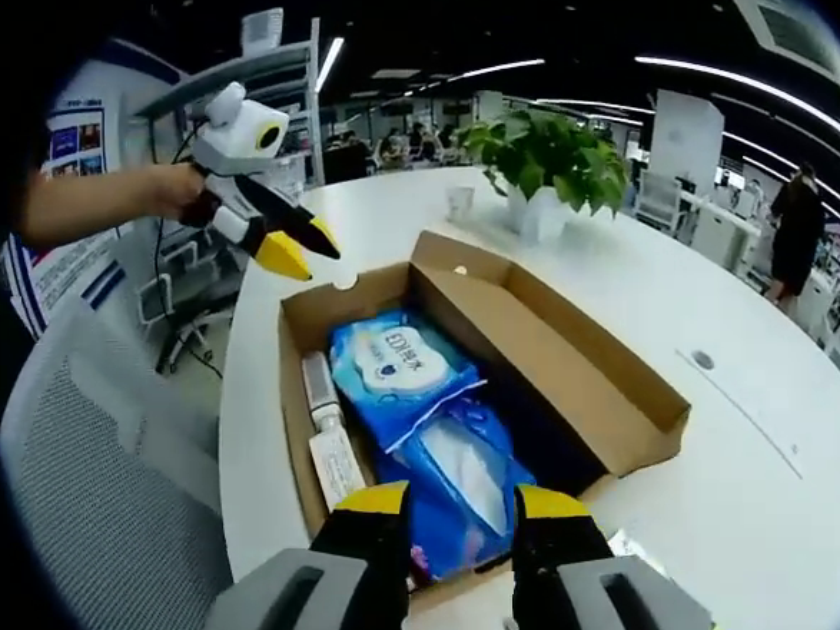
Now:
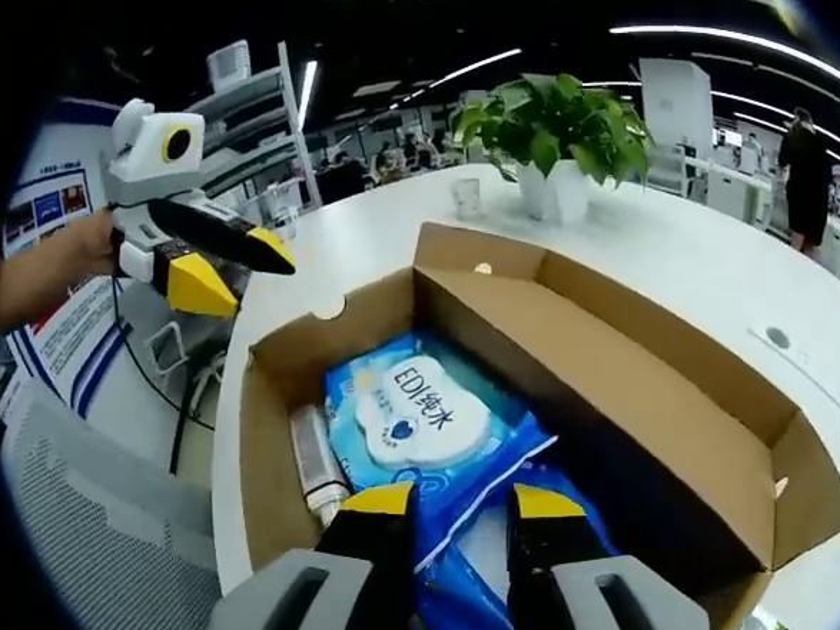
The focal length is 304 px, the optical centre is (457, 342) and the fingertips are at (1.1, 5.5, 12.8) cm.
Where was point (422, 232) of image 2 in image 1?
[420, 237]
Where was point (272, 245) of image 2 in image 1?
[325, 233]
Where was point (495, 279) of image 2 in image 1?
[469, 279]
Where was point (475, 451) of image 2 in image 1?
[436, 385]
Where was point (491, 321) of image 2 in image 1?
[461, 309]
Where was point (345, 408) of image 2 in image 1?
[346, 355]
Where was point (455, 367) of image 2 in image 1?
[429, 335]
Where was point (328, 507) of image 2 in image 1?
[327, 419]
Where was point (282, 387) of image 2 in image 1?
[298, 335]
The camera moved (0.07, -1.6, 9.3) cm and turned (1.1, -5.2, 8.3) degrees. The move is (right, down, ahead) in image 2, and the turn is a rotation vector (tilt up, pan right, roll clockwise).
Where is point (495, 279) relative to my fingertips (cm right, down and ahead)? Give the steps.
Same point in image 1: (469, 279)
Lens distortion: small
Without the rotation = (469, 279) rotated by (-1.1, 5.2, -8.3) degrees = (488, 282)
Disparity in x = 488 - 495 = -7 px, too small to triangulate
Estimated depth ~ 27.6 cm
Right of the camera ~ 3.6 cm
Down from the camera ~ -5.8 cm
Offset = (right, down, depth) - fingertips = (3.6, -5.8, 27.6) - (1.1, 5.5, 12.8) = (2.5, -11.3, 14.8) cm
Would closing now pinch that exact spot? no
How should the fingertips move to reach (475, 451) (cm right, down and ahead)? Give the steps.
Same point in image 1: (436, 385)
Lens distortion: small
Without the rotation = (436, 385) rotated by (-1.1, 5.2, -8.3) degrees = (470, 391)
Disparity in y = 391 - 451 = -60 px
Pixels from centre = 391 - 342 = 49 px
Depth = (focal length * move down - pixels from centre * move ahead) / disparity = (304 * (-1.6) - 49 * 9.3) / (-60) = (-486.4 - 455.7) / (-60) = -942.1 / (-60) = 15.7 cm
Right of the camera ~ 1.0 cm
Down from the camera ~ 5.9 cm
Offset = (right, down, depth) - fingertips = (1.0, 5.9, 15.7) - (1.1, 5.5, 12.8) = (-0.1, 0.4, 2.9) cm
Would closing now pinch that exact spot? no
